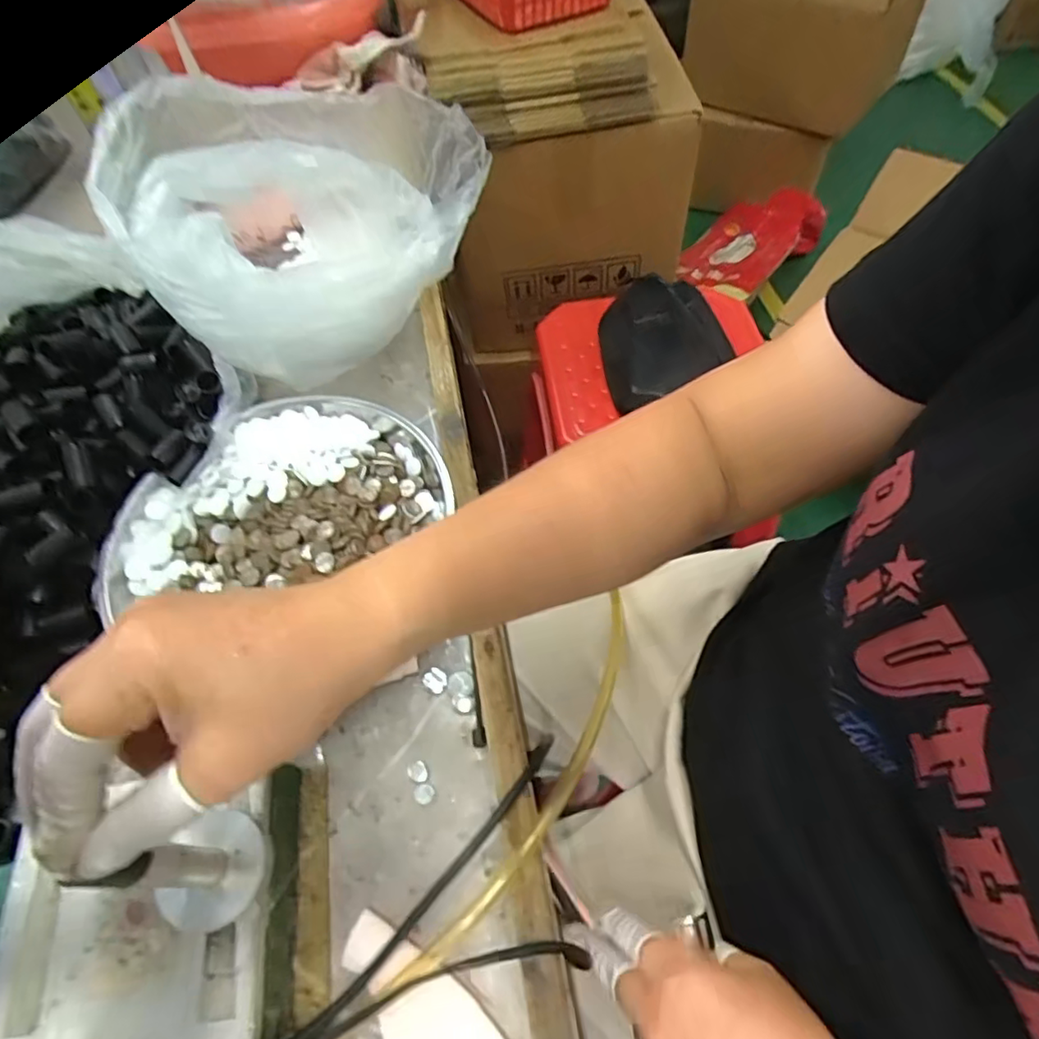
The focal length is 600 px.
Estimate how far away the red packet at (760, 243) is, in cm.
141.7
